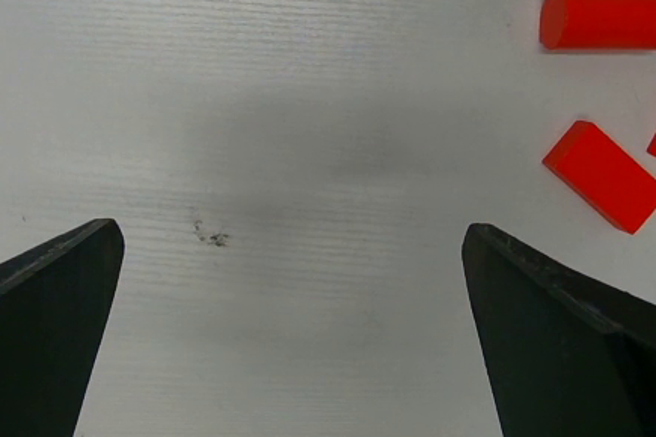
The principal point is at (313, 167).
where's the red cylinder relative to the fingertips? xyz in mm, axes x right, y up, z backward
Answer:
(123, 75, -81)
